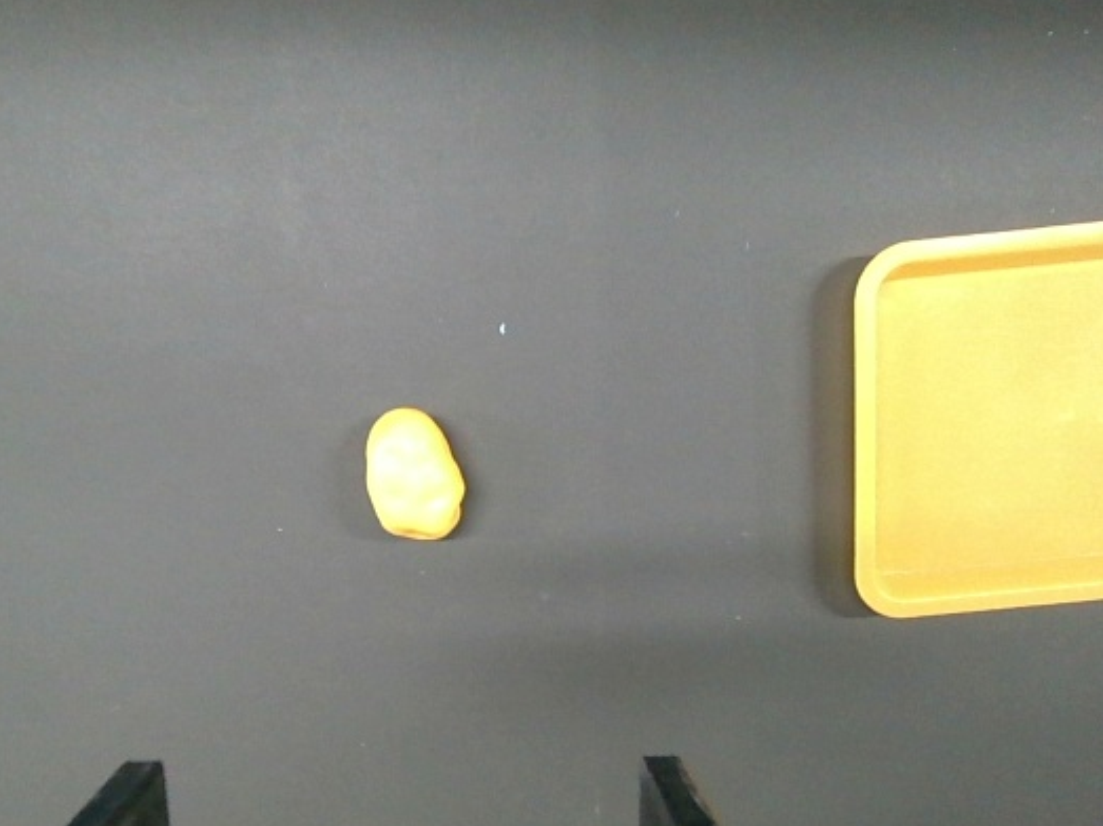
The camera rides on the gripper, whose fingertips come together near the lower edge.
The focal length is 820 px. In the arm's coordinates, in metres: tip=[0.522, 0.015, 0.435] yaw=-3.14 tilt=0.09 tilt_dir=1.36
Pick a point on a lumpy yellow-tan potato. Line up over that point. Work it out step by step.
Lumpy yellow-tan potato: pixel (416, 485)
Going straight down, the gripper lands at: (454, 491)
Offset right in the image ≈ -0.025 m
Offset up in the image ≈ 0.006 m
Image right, in the arm's axes = (cos(yaw), sin(yaw)) = (cos(-3.14), sin(-3.14)) = (-1.000, -0.002)
Image up, in the arm's axes = (-sin(yaw), cos(yaw)) = (0.002, -1.000)
Move = offset right * image right + offset up * image up = -0.025 * (-1.000, -0.002) + 0.006 * (0.002, -1.000) = (0.025, -0.006) m
Goal = tip + move = (0.522, 0.015) + (0.025, -0.006) = (0.547, 0.009) m
Distance to move = sqrt(0.025^2 + (-0.006)^2) = 0.026 m
Already lined up (within 0.02 m)? 0.026 >= 0.02, so no
